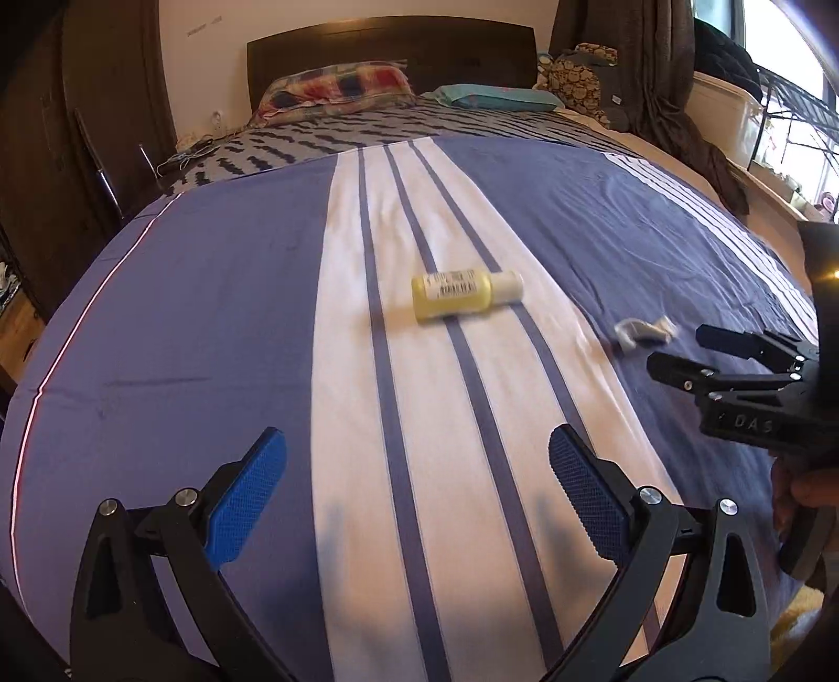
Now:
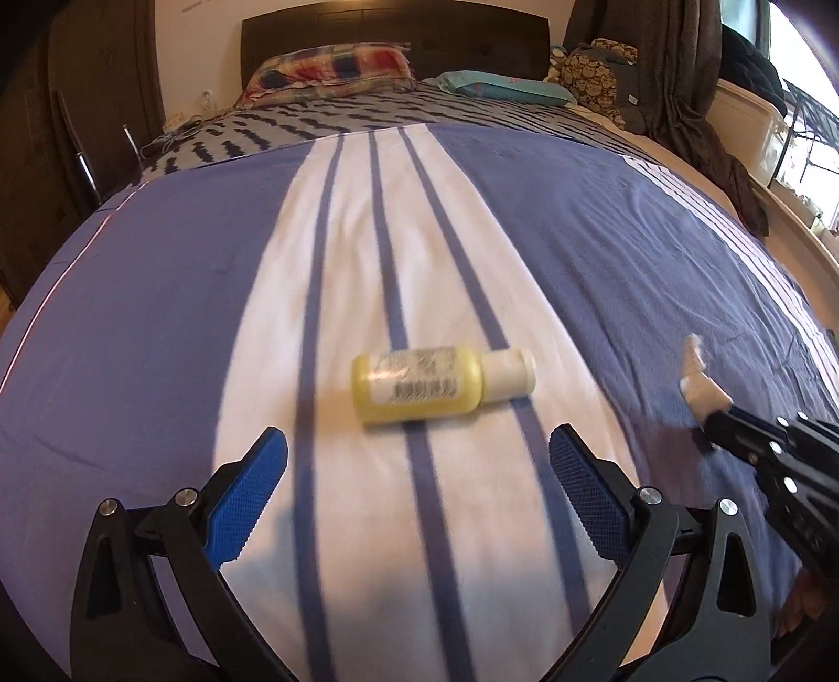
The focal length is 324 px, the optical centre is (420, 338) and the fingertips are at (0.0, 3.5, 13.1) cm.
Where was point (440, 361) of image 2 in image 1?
[464, 274]
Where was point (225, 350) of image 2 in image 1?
[311, 294]
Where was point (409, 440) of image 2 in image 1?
[449, 328]
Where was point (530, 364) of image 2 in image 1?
[519, 278]
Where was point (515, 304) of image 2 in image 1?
[509, 255]
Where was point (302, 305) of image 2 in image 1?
[362, 263]
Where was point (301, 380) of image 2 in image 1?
[371, 304]
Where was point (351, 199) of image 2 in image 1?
[383, 196]
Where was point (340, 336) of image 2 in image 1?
[393, 279]
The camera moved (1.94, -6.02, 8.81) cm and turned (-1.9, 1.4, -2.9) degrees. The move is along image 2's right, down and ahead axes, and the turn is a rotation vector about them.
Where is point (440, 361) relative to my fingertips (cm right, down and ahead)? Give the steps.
In image 1: (464, 274)
Lens distortion: small
Without the rotation = (464, 274) rotated by (1.9, -1.4, 2.9) degrees = (460, 265)
Shift in y = 265 − 361 = -96 px
Pixels from centre = 265 − 338 = -73 px
Depth = (focal length × move down − pixels from centre × move ahead) / shift = (324 × (-6.02) − (-73) × 8.81) / (-96) = (-1950.48 − (-643.13)) / (-96) = -1307.35 / (-96) = 13.6 cm
Right of the camera = (x − centre x) × depth / focal length = (440 − 420) × 13.6 / 324 = 0.8 cm
Down from the camera = (y − centre y) × depth / focal length = (361 − 338) × 13.6 / 324 = 1.0 cm
From the fingertips = (right, down, depth) − fingertips = (0.8, 1.0, 13.6) − (0.0, 3.5, 13.1) = (0.8, -2.5, 0.5) cm
Is that point where the fingertips would close? no
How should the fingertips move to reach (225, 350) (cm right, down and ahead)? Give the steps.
In image 1: (311, 294)
Lens distortion: too large to triangulate
Depth ≈ 17.0 cm
Right of the camera ≈ -11.8 cm
Down from the camera ≈ 0.7 cm
From the fingertips = (right, down, depth) − fingertips = (-11.8, 0.7, 17.0) − (0.0, 3.5, 13.1) = (-11.8, -2.8, 3.9) cm
Is that point where the fingertips would close? no
